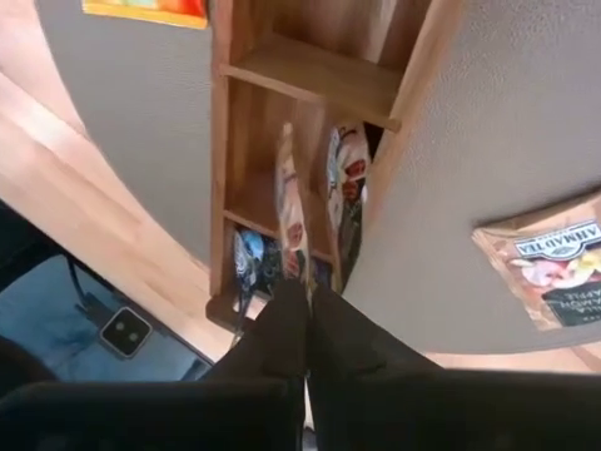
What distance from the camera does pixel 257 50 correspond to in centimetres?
16.1

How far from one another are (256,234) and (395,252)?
8.4cm

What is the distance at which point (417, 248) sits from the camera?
0.235m

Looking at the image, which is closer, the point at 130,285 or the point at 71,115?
the point at 71,115

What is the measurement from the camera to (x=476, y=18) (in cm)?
15.5

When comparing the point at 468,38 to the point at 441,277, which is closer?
the point at 468,38

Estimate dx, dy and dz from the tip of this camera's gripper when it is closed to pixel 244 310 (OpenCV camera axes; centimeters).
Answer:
(-3.3, 3.1, 13.0)

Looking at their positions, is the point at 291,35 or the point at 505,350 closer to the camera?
the point at 291,35

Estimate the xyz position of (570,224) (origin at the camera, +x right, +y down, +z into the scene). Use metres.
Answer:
(0.117, 0.000, 0.187)

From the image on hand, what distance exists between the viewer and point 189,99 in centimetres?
23.0

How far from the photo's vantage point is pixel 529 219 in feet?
0.639

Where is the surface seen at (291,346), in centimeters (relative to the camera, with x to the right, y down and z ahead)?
(-0.2, 2.0, 6.9)

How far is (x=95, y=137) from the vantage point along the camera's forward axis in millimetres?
287

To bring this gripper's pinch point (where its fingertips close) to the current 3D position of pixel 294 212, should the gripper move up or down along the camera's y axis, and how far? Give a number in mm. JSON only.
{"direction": "up", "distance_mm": 23}

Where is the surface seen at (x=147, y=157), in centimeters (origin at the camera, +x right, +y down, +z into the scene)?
(-10.8, -4.8, 27.8)

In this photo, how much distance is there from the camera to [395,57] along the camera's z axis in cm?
16.6

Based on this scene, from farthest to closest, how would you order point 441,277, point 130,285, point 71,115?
point 130,285
point 71,115
point 441,277

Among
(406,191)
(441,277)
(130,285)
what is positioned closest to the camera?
(406,191)

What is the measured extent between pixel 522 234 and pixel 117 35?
23.7cm

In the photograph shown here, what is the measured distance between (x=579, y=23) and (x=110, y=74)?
23.3cm

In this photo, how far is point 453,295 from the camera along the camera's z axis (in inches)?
9.71

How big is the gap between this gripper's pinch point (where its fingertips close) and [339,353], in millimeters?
42

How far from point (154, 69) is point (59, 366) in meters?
0.735

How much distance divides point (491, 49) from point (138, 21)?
171 millimetres

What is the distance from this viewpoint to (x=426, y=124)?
188 millimetres

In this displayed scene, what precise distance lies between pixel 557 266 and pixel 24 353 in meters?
0.860

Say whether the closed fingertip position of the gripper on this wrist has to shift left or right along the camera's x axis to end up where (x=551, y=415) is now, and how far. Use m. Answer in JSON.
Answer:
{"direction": "right", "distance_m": 0.022}
